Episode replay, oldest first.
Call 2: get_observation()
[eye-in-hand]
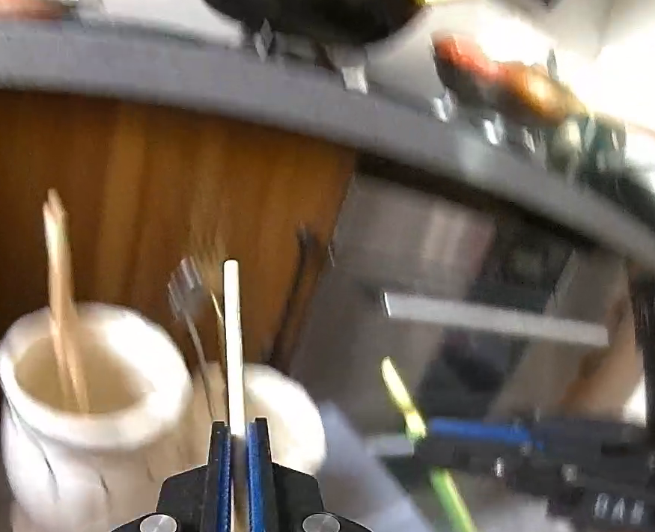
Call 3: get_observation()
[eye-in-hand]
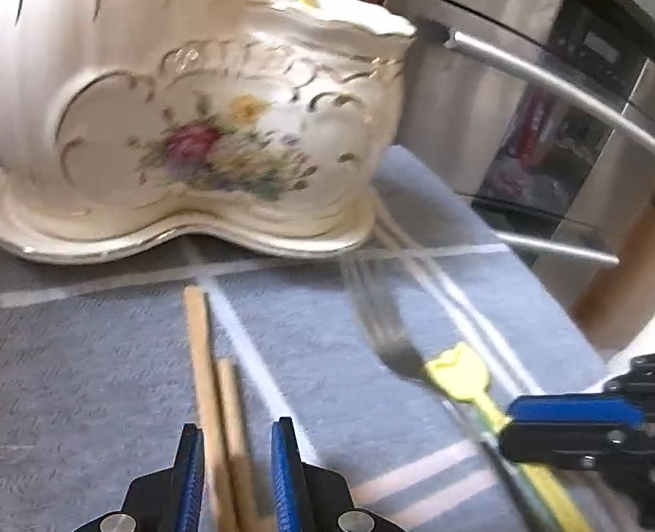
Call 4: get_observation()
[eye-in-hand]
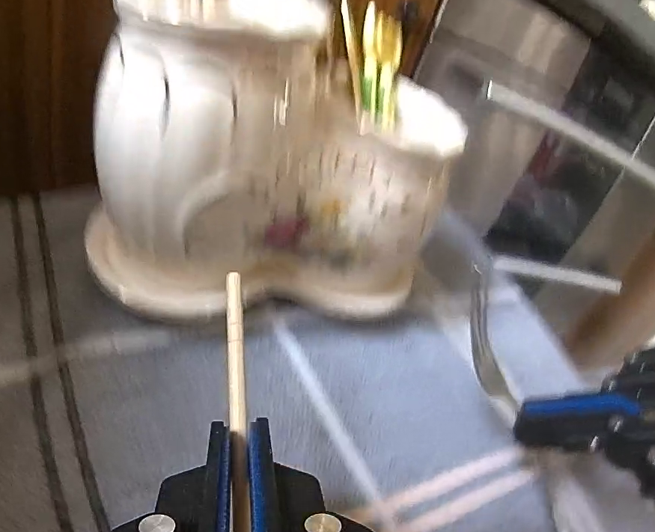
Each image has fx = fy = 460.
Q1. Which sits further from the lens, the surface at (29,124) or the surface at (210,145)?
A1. The surface at (29,124).

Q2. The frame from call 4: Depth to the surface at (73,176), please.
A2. Estimated at 0.417 metres.

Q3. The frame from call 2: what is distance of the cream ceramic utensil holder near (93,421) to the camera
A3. Close to 0.151 metres.

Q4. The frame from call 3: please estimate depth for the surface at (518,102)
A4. 0.484 metres or so.

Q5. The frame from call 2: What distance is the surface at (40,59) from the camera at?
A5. 0.260 metres, roughly.

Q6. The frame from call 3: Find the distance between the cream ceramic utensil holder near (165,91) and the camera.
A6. Maybe 0.134 metres.

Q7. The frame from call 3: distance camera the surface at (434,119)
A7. About 0.475 metres from the camera.

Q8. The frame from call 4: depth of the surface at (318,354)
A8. Somewhere near 0.245 metres.

